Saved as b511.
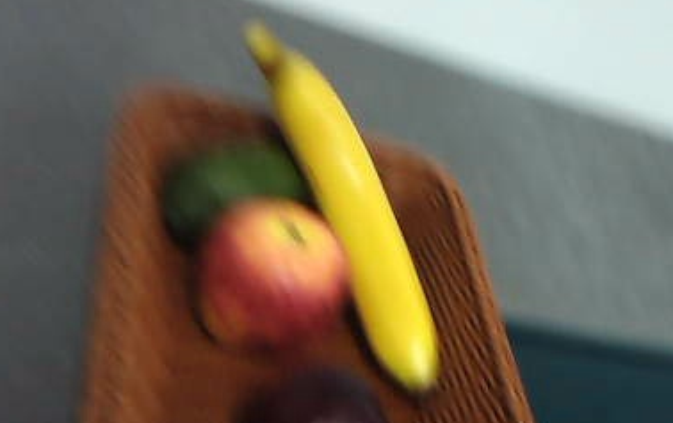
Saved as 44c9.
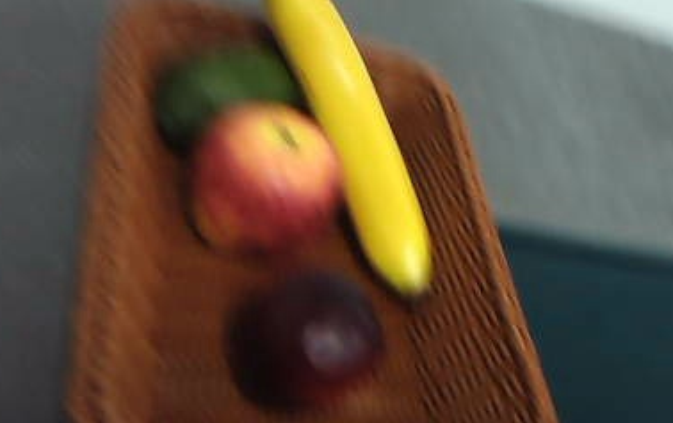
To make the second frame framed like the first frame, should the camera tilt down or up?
Up
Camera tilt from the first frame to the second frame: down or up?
Down
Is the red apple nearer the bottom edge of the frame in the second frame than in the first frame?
No
